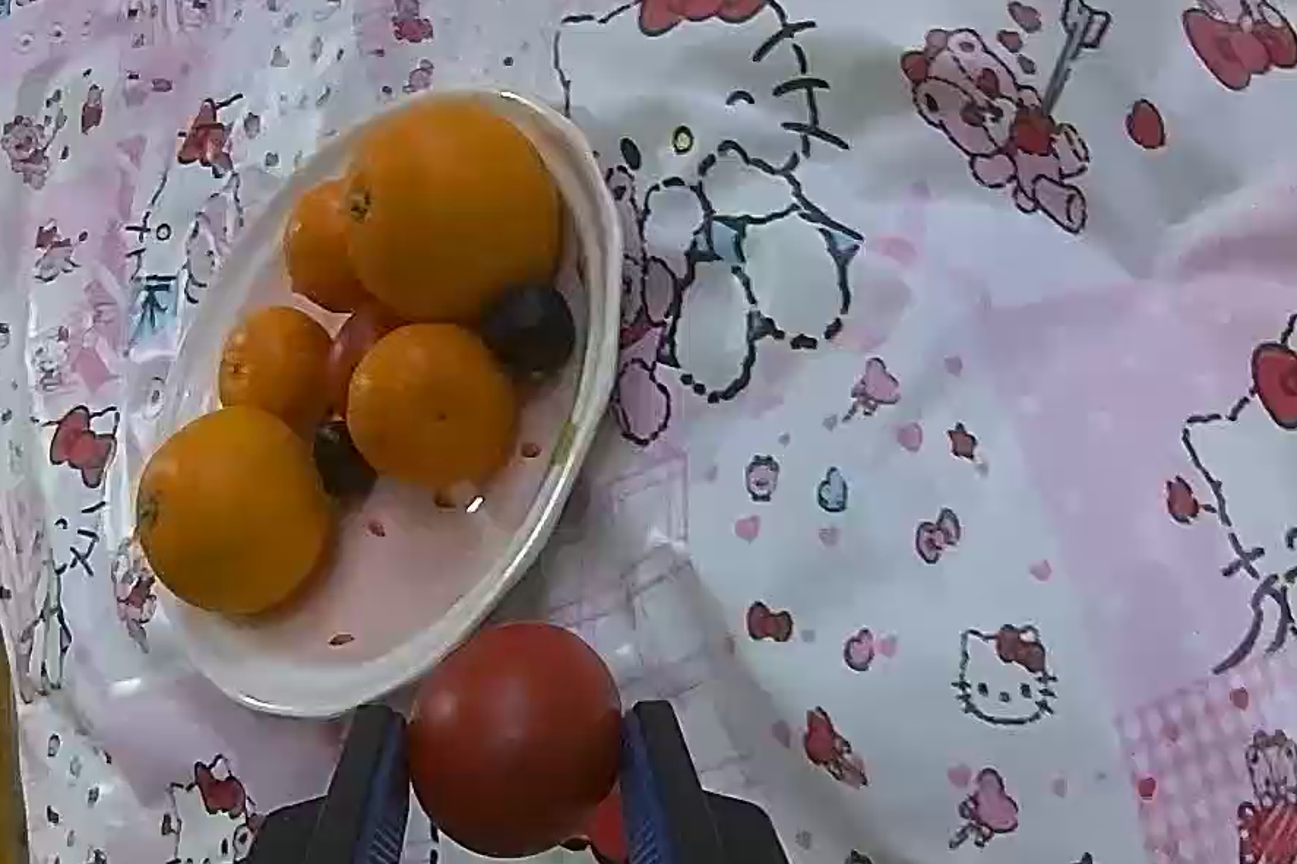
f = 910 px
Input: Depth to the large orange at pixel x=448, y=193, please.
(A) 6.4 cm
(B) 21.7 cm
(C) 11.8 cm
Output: (B)
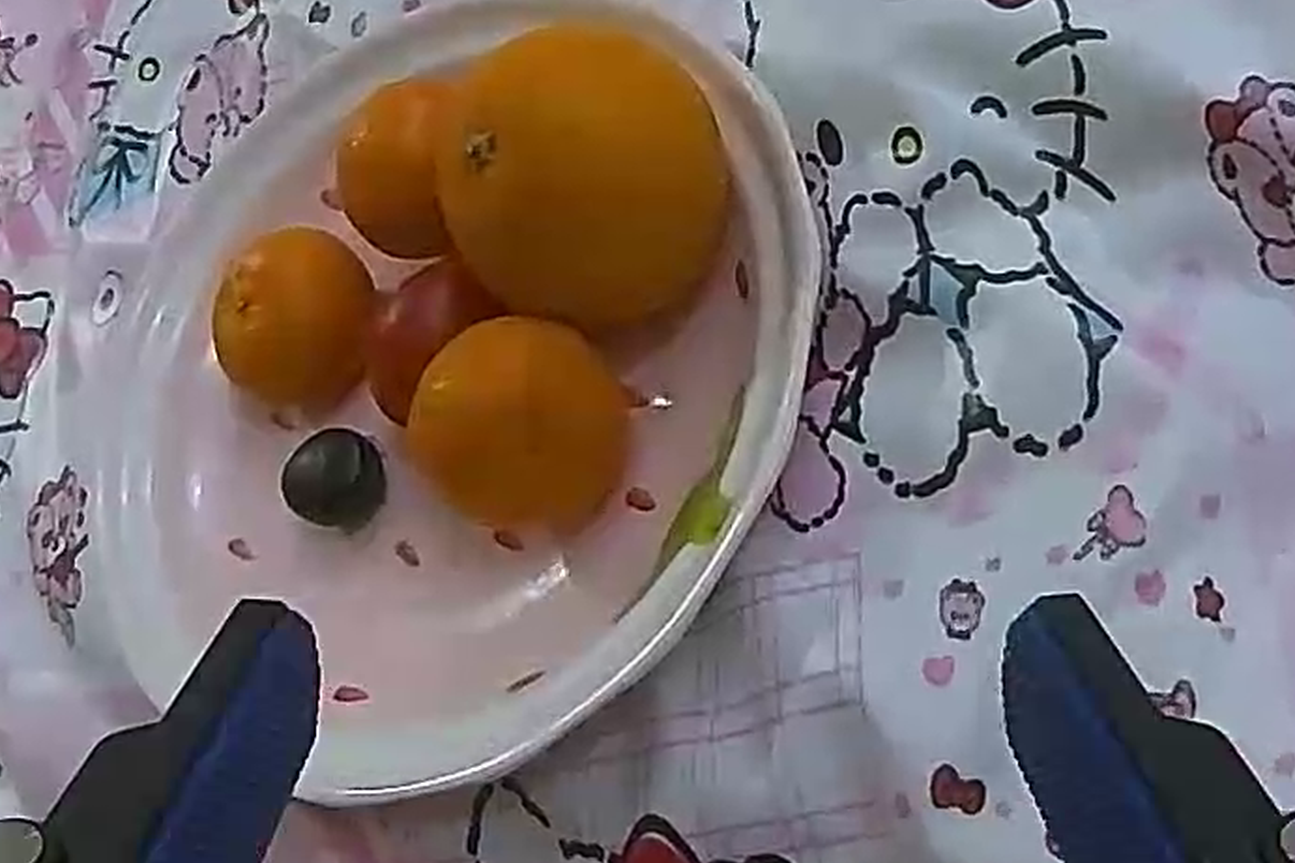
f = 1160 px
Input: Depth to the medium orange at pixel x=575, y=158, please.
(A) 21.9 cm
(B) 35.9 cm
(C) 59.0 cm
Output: (A)
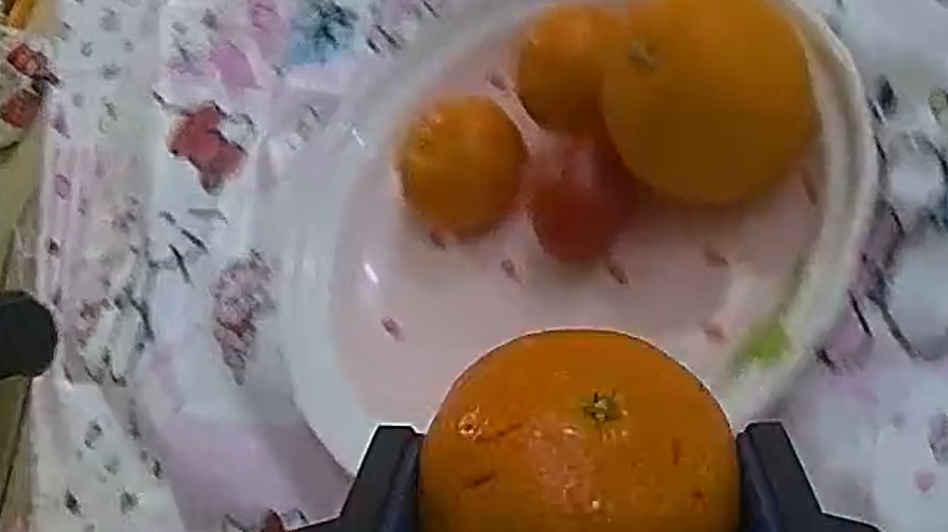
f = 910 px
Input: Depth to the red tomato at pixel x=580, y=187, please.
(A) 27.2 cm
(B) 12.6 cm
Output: (A)
